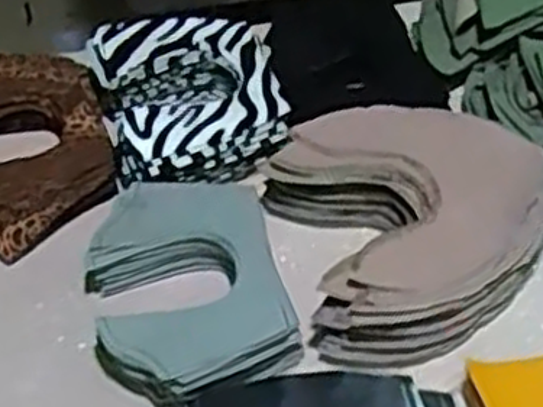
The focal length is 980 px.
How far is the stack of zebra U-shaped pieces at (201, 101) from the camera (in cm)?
77.2
